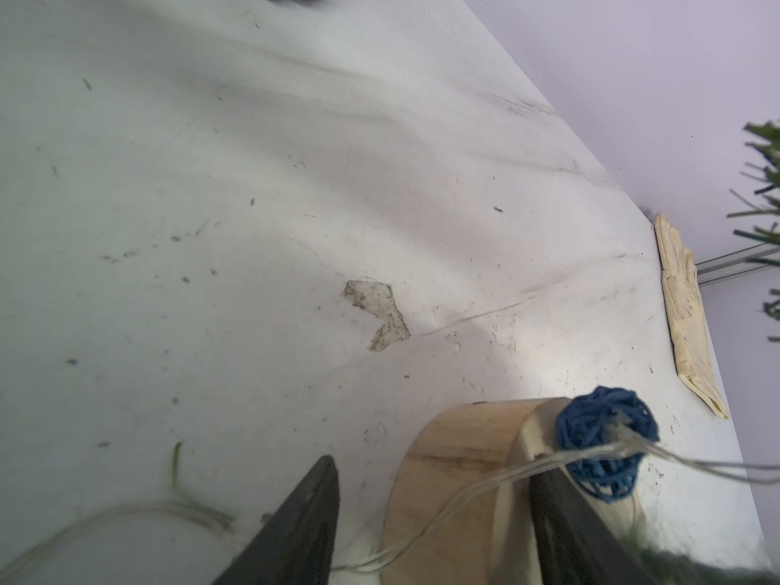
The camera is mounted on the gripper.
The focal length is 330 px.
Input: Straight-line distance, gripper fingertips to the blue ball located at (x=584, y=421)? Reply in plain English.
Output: Close to 1.8 inches.
